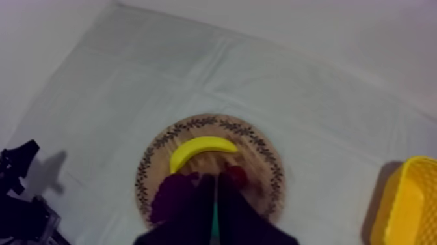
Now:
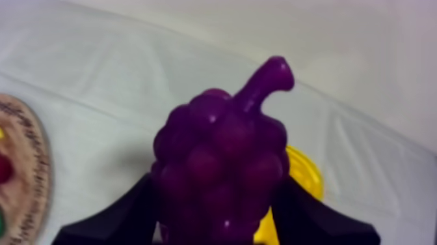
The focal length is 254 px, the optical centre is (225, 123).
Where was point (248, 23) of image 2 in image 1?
[415, 77]
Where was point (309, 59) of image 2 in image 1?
out of view
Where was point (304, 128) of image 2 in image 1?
out of view
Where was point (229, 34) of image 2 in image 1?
[401, 84]
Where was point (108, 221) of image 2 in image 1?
on the gripper
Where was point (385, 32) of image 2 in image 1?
out of view
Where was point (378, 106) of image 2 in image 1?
out of view
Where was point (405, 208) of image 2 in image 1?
out of view
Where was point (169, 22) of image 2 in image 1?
[360, 70]
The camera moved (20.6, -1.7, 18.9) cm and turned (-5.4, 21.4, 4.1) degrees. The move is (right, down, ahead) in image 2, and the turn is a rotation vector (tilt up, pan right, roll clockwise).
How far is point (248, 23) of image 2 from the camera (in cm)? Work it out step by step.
In image 1: (415, 77)
Lens distortion: too large to triangulate
Estimated depth ≈ 40.9 cm
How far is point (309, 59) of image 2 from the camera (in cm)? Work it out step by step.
In image 1: out of view, so can't triangulate
Estimated depth ≈ 43.4 cm
